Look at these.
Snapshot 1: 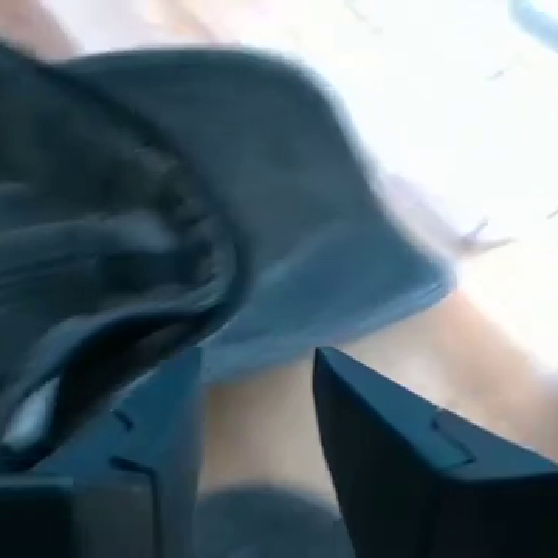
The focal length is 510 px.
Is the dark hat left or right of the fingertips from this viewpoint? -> left
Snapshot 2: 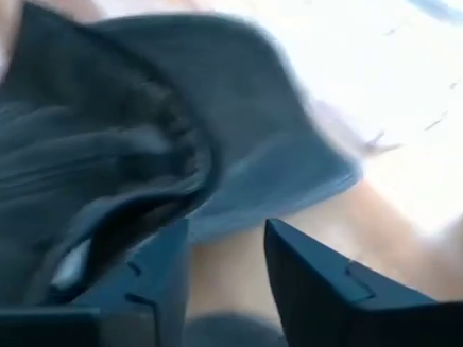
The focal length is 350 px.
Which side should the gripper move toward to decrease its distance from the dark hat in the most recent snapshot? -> left
